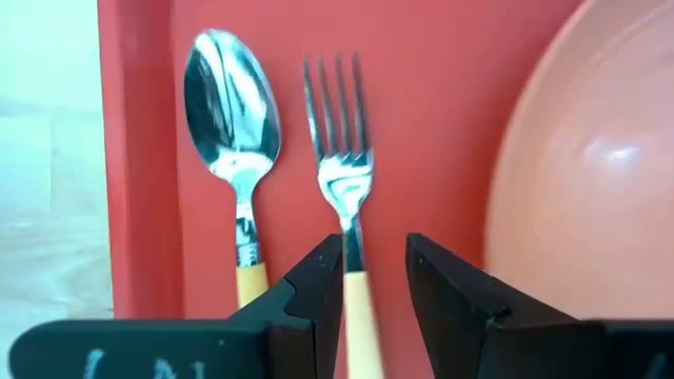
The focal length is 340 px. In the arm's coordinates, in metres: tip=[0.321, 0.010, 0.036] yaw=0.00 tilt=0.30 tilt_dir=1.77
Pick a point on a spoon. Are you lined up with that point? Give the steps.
Spoon: pixel (234, 116)
Spot straight below the gripper: (368, 224)
Gap right in the picture ≈ -0.062 m
Gap up in the picture ≈ 0.052 m
Picture right, in the arm's axes = (cos(yaw), sin(yaw)) = (cos(0.00), sin(0.00)) = (1.000, 0.000)
Picture up, in the arm's axes = (-sin(yaw), cos(yaw)) = (0.000, 1.000)
Move = gap right × picture right + gap up × picture up = -0.062 × (1.000, 0.000) + 0.052 × (0.000, 1.000) = (-0.062, 0.052) m
Target = tip + move = (0.321, 0.010) + (-0.062, 0.052) = (0.259, 0.062) m
Length of the move = √((-0.062)² + 0.052²) = 0.081 m
Lined up (within 0.02 m)? 0.081 ≥ 0.02, so no
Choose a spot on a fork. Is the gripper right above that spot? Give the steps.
Fork: pixel (345, 190)
Spot straight below the gripper: (368, 224)
Gap right in the picture ≈ -0.010 m
Gap up in the picture ≈ 0.017 m
Picture right, in the arm's axes = (cos(yaw), sin(yaw)) = (cos(0.00), sin(0.00)) = (1.000, 0.000)
Picture up, in the arm's axes = (-sin(yaw), cos(yaw)) = (0.000, 1.000)
Move = gap right × picture right + gap up × picture up = -0.010 × (1.000, 0.000) + 0.017 × (0.000, 1.000) = (-0.010, 0.017) m
Target = tip + move = (0.321, 0.010) + (-0.010, 0.017) = (0.311, 0.027) m
Length of the move = √((-0.010)² + 0.017²) = 0.01972 m
Lined up (within 0.02 m)? 0.01972 < 0.02, so yes
